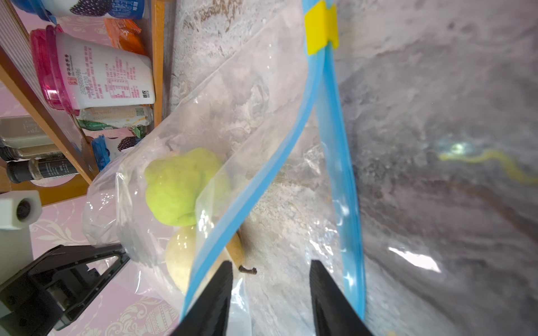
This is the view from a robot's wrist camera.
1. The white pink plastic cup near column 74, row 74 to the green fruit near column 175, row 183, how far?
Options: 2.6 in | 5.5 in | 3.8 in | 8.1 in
8.1 in
